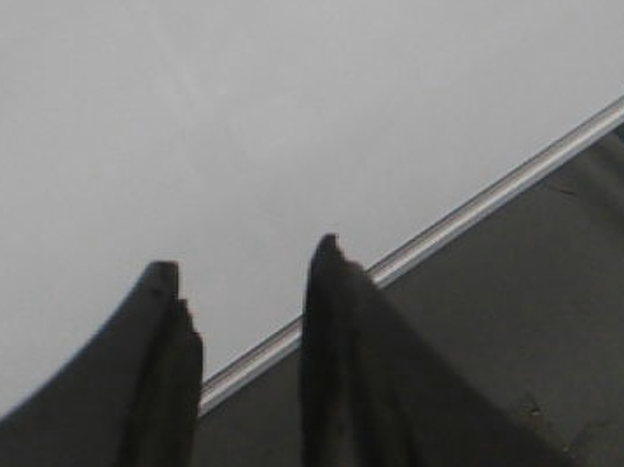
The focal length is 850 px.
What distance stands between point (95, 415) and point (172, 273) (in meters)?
0.041

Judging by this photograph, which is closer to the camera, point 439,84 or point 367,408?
point 367,408

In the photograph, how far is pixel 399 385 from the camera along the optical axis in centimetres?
8.9

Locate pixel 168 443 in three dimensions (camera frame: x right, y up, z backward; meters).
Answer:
(-0.016, -0.023, -0.098)

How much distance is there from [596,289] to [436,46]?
913 millimetres

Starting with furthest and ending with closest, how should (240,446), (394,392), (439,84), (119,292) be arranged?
(240,446), (439,84), (119,292), (394,392)

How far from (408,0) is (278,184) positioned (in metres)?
0.116

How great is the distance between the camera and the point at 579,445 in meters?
1.198

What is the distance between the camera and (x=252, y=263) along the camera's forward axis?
45.5 centimetres

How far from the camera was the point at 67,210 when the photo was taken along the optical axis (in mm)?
385

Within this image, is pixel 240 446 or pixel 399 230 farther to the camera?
pixel 240 446

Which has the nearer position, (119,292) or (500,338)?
(119,292)

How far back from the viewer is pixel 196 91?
0.394 m

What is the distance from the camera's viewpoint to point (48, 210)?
1.248 feet

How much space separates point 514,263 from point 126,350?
124.3 cm

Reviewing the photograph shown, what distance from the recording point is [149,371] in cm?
9.1

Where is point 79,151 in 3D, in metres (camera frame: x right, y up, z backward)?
(-0.104, 0.036, -0.376)

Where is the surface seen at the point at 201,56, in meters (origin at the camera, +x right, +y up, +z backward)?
(-0.051, 0.081, -0.388)

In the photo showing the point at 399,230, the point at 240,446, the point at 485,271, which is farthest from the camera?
the point at 485,271

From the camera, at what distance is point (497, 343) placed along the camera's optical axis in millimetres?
1248

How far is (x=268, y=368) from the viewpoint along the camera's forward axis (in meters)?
0.490

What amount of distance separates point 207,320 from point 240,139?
0.333ft

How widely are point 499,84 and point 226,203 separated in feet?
0.581
